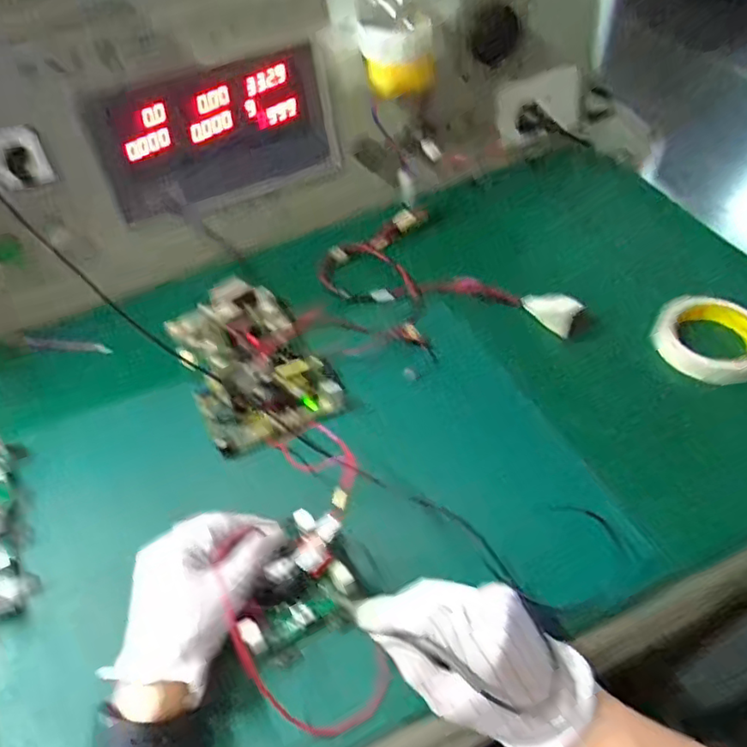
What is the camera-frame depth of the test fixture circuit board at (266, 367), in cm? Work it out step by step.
Edge pixels: (220, 281), (294, 435)
Actual size across the line of sight ~ 16.9 cm
Size in the image = sqrt((294 - 220)**2 + (435 - 281)**2) = 171 px
Focal length ~ 590 px
Depth = focal length * actual size / size in the image = 590 * 16.9 / 171 = 58.3 cm
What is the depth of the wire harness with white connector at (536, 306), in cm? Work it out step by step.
Edge pixels: (321, 261), (585, 308)
Actual size across the line of sight ~ 28.6 cm
Size in the image = sqrt((585 - 321)**2 + (308 - 261)**2) = 268 px
Depth = focal length * actual size / size in the image = 590 * 28.6 / 268 = 63.0 cm
